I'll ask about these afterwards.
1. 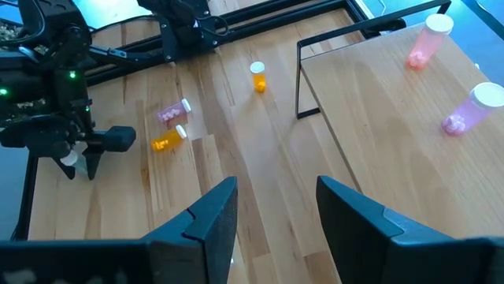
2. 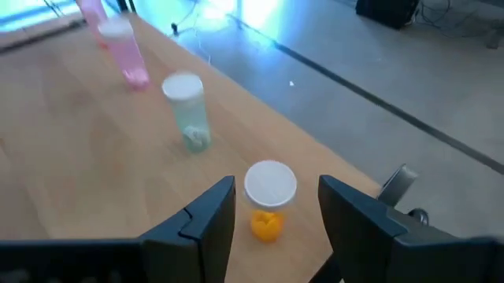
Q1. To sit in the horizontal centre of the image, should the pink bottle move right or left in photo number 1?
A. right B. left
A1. B. left

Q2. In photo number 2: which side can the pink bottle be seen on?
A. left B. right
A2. A. left

